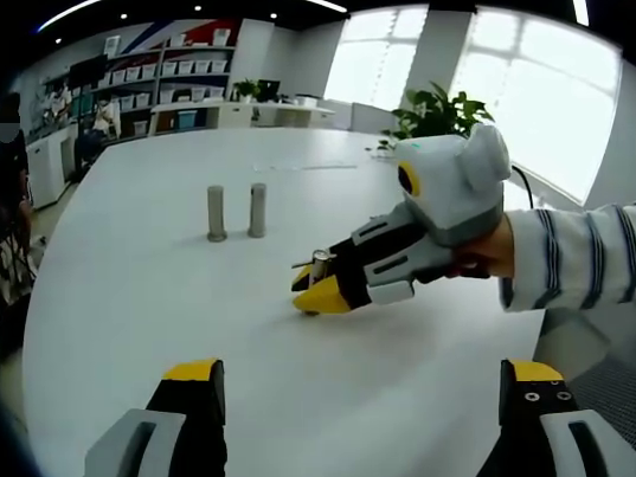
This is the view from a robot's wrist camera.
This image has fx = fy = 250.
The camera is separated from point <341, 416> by 14cm.
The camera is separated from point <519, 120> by 166cm.
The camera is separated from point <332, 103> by 382cm.
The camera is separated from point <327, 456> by 12cm.
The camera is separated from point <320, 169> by 60cm.
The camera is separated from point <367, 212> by 43cm.
